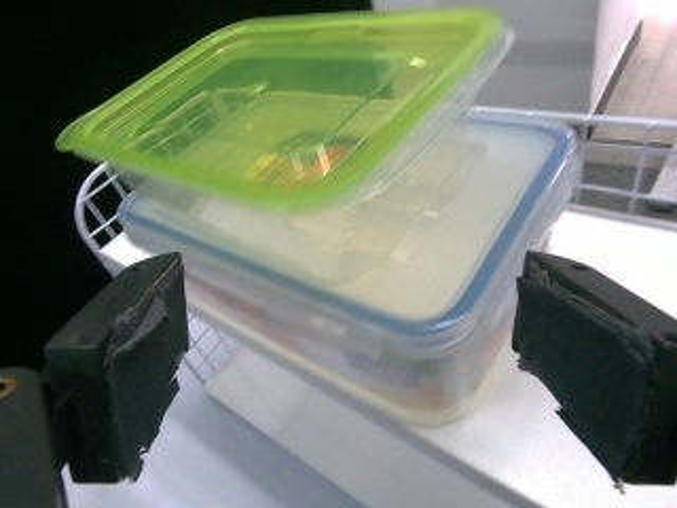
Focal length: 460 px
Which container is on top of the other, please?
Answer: The green-lidded one
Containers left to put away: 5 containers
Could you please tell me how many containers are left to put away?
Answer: 5 containers
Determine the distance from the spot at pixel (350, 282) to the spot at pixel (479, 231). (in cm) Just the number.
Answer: 5
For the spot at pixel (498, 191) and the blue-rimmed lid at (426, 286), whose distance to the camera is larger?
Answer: spot at pixel (498, 191)
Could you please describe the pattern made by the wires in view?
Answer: The wires cross each other to form an open grid.
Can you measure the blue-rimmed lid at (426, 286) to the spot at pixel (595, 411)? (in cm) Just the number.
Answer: 7
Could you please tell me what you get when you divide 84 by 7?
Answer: Dividing 84 by 7 gives 12.
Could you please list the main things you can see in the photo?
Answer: I can see two plastic containers with lids, a white wire rack, a white surface and dark gripper fingers.
